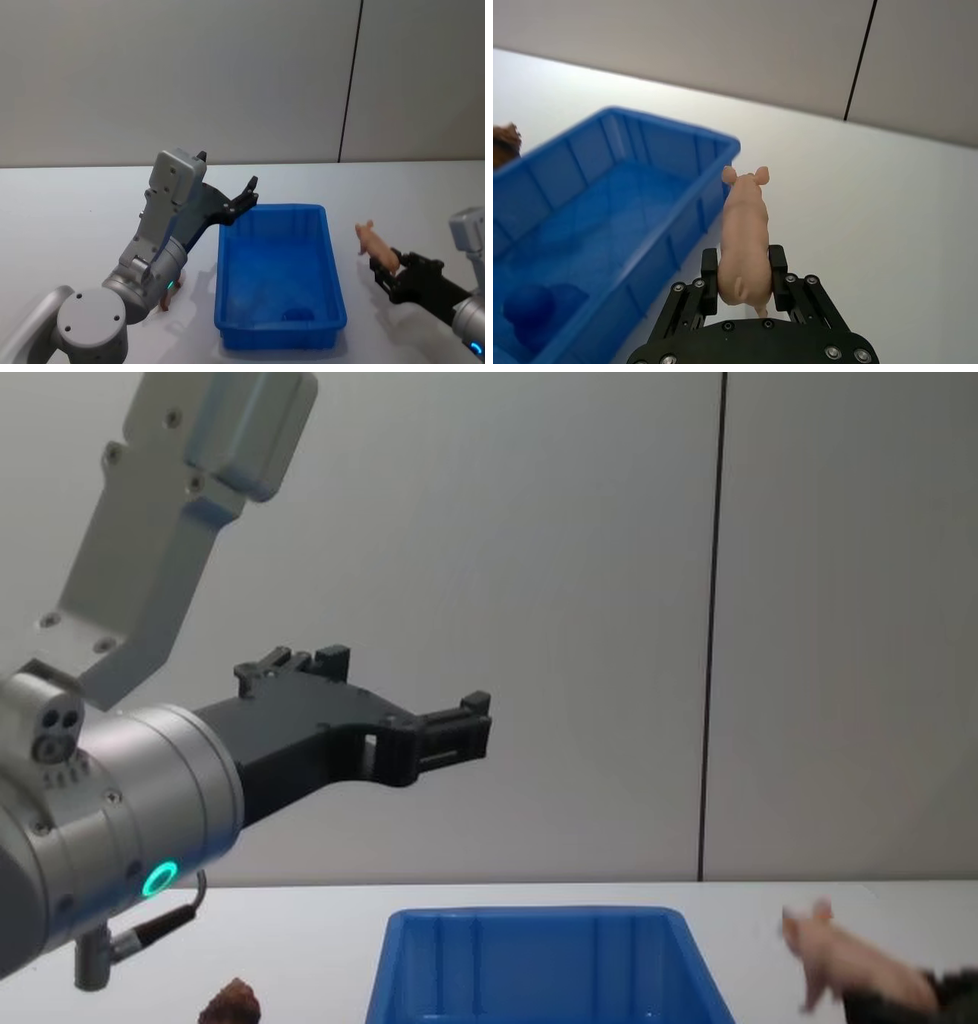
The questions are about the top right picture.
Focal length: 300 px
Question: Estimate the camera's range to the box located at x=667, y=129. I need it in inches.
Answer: 12.7 in

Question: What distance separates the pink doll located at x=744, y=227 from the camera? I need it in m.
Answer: 0.166 m

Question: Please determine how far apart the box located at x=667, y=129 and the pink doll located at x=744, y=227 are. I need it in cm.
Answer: 19.4 cm

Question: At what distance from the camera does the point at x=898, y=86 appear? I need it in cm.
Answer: 40.8 cm

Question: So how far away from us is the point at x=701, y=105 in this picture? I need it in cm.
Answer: 50.5 cm

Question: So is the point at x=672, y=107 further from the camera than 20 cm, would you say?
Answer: yes

